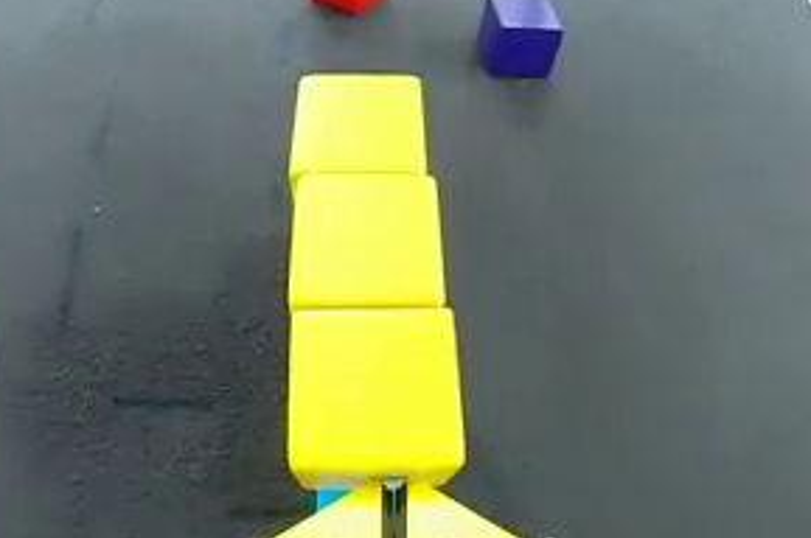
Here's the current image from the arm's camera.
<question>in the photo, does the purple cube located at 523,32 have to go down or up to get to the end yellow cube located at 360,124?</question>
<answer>Down</answer>
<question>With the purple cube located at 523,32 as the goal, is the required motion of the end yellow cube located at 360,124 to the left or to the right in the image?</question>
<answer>Right</answer>
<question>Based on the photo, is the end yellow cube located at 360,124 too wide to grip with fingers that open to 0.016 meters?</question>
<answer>Yes</answer>
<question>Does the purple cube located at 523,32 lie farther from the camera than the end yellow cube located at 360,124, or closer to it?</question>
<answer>Farther</answer>
